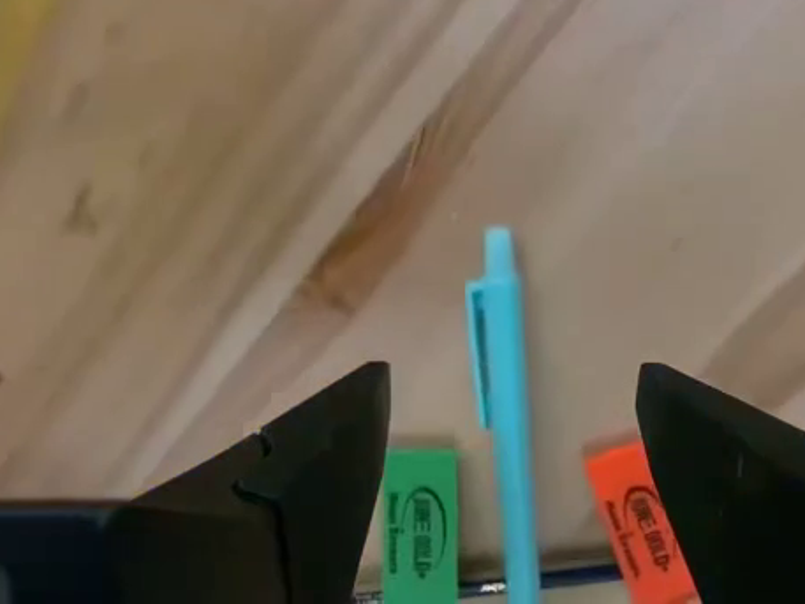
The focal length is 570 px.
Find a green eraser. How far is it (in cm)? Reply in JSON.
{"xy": [420, 479], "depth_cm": 15.8}
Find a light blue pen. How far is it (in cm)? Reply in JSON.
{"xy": [494, 298], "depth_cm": 14.5}
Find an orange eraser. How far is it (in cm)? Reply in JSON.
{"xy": [631, 508], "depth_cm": 16.1}
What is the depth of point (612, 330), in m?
0.156
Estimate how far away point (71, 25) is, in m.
0.127
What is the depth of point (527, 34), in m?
0.133
